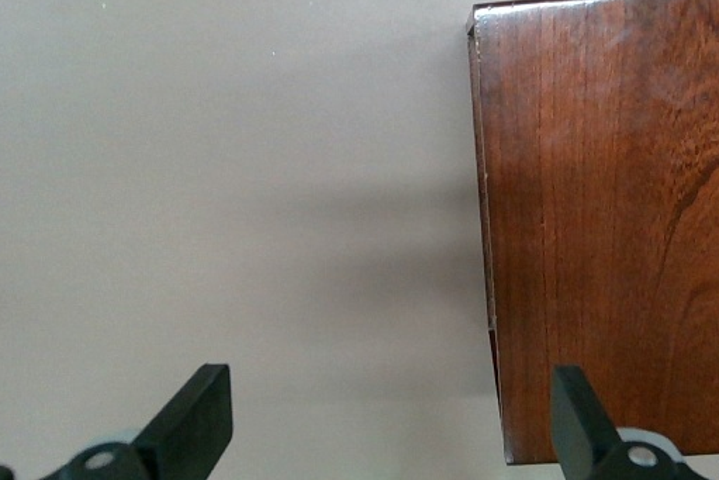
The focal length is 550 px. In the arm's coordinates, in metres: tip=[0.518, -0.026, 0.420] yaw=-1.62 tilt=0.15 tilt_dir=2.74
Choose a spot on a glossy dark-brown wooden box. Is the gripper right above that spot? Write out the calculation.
Glossy dark-brown wooden box: pixel (673, 134)
Spot straight below the gripper: (437, 140)
Gap right in the image ≈ 0.164 m
Gap up in the image ≈ 0.037 m
Image right, in the arm's axes = (cos(yaw), sin(yaw)) = (cos(-1.62), sin(-1.62)) = (-0.049, -0.999)
Image up, in the arm's axes = (-sin(yaw), cos(yaw)) = (0.999, -0.049)
Move = gap right · image right + gap up · image up = 0.164 · (-0.049, -0.999) + 0.037 · (0.999, -0.049) = (0.029, -0.166) m
New position = tip + move = (0.518, -0.026) + (0.029, -0.166) = (0.547, -0.192) m
Length of the move = √(0.029² + (-0.166)²) = 0.169 m
Lined up (within 0.02 m)? 0.169 ≥ 0.02, so no
